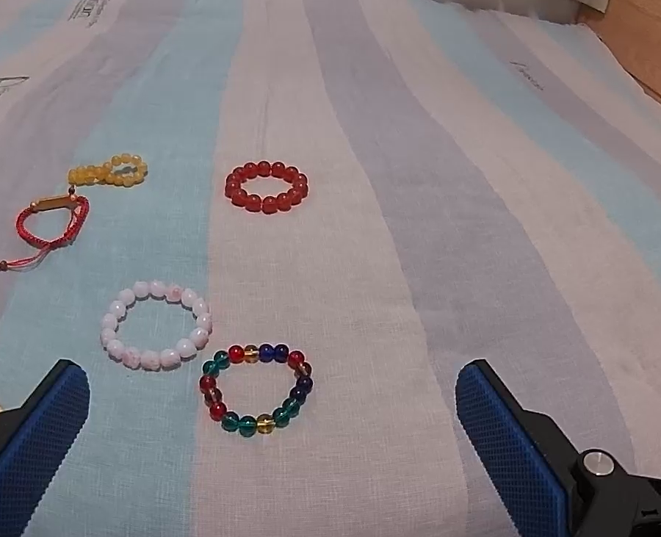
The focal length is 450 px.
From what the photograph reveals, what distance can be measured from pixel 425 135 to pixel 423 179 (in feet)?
0.383

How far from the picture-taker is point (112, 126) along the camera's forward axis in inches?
17.68

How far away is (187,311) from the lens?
28.7 centimetres

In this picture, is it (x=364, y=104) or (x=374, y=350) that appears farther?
(x=364, y=104)

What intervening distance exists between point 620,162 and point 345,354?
23.67 inches

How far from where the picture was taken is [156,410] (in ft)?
0.761

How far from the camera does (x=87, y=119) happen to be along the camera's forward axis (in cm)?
45.4

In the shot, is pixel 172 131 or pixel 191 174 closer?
pixel 191 174

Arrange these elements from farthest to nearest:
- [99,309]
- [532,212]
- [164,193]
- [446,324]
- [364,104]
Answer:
[364,104]
[532,212]
[164,193]
[446,324]
[99,309]

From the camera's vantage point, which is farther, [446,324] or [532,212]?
[532,212]

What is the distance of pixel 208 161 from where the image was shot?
41.6cm

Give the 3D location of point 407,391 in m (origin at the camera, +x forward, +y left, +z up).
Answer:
(0.270, -0.049, -0.076)

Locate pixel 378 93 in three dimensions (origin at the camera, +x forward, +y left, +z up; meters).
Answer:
(0.633, -0.075, 0.256)

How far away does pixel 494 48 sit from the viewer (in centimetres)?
96.1

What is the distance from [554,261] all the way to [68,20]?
3.406 ft

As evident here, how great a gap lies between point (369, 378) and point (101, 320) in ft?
0.563

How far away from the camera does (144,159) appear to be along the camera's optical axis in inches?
15.86

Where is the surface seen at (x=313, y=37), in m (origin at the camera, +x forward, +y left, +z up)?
(0.809, 0.024, 0.454)

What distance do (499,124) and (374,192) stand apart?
323mm

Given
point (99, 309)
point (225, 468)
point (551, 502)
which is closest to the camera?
point (551, 502)

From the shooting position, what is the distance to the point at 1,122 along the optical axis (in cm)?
42.7

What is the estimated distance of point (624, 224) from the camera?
46.6 cm

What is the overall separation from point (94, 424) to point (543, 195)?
0.486m
